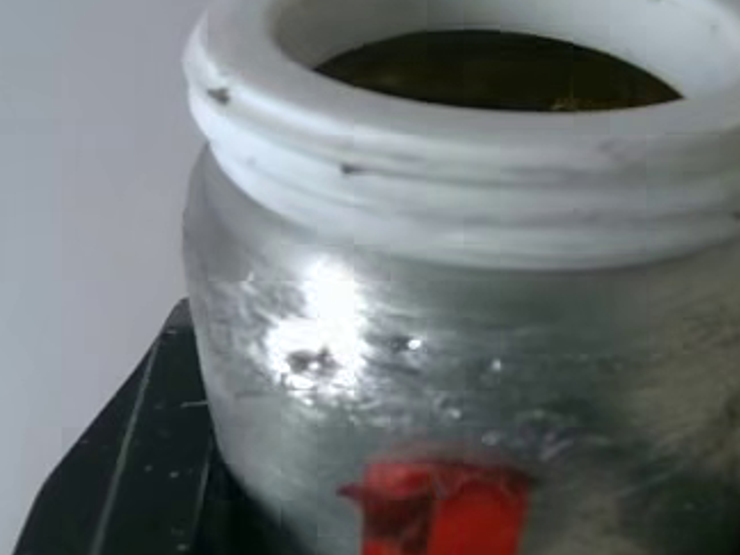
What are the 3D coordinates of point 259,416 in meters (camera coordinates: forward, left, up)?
(0.060, 0.007, -0.009)

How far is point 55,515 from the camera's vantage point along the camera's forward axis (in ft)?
0.205

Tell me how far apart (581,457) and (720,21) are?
3.1cm

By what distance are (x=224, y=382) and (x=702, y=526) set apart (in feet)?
0.111

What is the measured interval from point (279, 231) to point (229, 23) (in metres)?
0.015

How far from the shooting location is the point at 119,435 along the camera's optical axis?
0.068 m

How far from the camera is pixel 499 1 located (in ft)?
0.218

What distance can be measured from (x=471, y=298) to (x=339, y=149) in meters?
0.012

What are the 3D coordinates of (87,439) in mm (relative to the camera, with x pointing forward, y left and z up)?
(68, 21, -12)

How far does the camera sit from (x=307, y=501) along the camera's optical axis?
0.060 metres

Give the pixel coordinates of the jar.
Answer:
(494, 362)

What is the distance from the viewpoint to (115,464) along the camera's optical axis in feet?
0.215

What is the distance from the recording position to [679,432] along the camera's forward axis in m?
0.058

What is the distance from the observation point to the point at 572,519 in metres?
0.058

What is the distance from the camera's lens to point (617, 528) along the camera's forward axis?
5.9 centimetres
